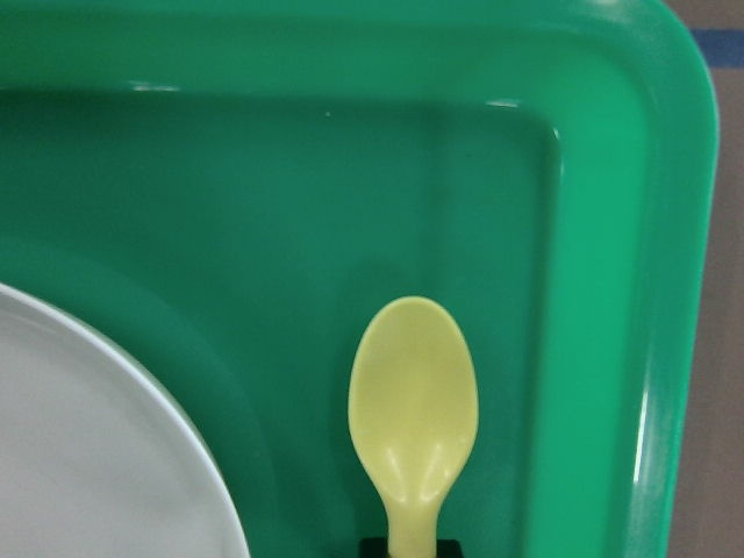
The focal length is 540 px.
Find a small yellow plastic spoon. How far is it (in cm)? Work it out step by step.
Position in the image: (412, 390)
Opposite edges: (350, 427), (476, 427)
Size in pixels = 476 - 350 = 126 px
Actual size ≈ 3.5 cm
Distance from the camera = focal length * actual size / size in pixels = 540 * 3.5 / 126 = 15.0 cm
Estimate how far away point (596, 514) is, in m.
0.164
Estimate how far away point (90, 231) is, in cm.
15.0
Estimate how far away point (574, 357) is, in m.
0.160
